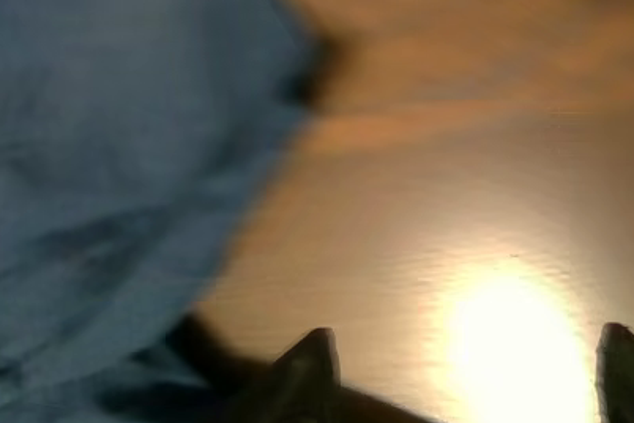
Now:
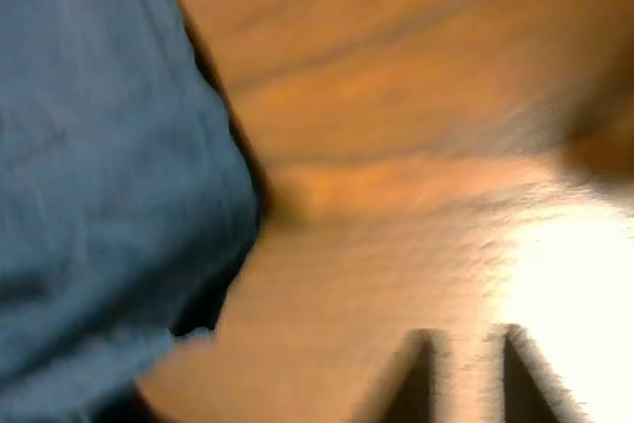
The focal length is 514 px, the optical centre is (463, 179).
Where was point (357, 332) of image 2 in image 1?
[371, 243]
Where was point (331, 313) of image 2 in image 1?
[351, 231]
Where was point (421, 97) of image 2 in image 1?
[433, 68]
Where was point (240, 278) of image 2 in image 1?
[273, 214]
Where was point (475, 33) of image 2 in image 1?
[470, 29]
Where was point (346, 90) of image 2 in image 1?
[380, 66]
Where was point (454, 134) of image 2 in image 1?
[454, 91]
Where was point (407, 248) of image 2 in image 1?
[416, 172]
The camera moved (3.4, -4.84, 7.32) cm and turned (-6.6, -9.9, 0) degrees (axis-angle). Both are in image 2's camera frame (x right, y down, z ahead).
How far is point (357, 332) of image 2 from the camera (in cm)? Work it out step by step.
Same point in image 1: (371, 243)
Lens distortion: small
Corrected for the turn = (371, 243) rotated by (6.6, 9.9, 0) degrees = (461, 183)
Shift in y = 183 - 332 = -149 px
Pixels from centre = 183 - 179 = 4 px
Depth = (focal length * move down - pixels from centre * move ahead) / shift = (514 * (-4.84) - 4 * 7.32) / (-149) = (-2487.76 - 29.28) / (-149) = -2517.04 / (-149) = 16.9 cm
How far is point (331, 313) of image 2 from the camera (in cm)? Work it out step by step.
Same point in image 1: (351, 231)
Lens distortion: small
Corrected for the turn = (351, 231) rotated by (6.6, 9.9, 0) degrees = (442, 171)
Shift in y = 171 - 313 = -142 px
Pixels from centre = 171 - 179 = -8 px
Depth = (focal length * move down - pixels from centre * move ahead) / shift = (514 * (-4.84) - (-8) * 7.32) / (-142) = (-2487.76 - (-58.56)) / (-142) = -2429.2 / (-142) = 17.1 cm
